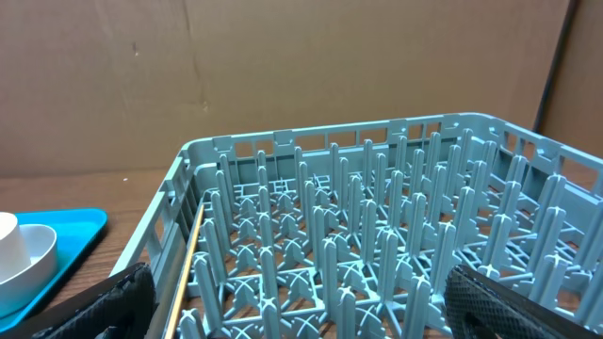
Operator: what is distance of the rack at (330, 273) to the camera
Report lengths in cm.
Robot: Somewhere near 24.9 centimetres.
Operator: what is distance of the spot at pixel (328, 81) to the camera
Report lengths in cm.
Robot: Somewhere near 57.1 centimetres.
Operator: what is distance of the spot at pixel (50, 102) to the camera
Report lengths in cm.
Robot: Somewhere near 56.9 centimetres.
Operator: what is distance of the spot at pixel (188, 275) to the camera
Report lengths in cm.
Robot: Somewhere near 30.8 centimetres.
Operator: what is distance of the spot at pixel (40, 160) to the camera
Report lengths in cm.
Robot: Somewhere near 62.3 centimetres.
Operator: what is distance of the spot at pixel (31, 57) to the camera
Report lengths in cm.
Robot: Somewhere near 53.3 centimetres.
